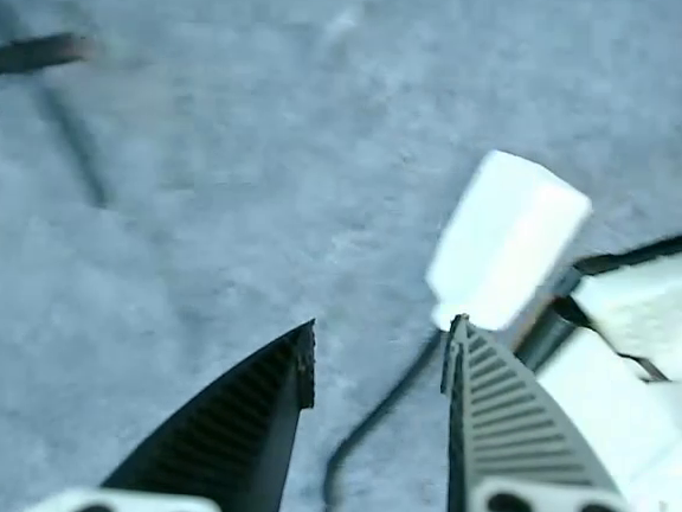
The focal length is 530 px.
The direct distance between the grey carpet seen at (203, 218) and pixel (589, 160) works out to 11.9 centimetres.
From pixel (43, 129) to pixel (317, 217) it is 7.2 centimetres.
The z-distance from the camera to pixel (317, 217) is 15.7 centimetres.
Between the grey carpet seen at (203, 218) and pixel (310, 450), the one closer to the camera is the grey carpet seen at (203, 218).
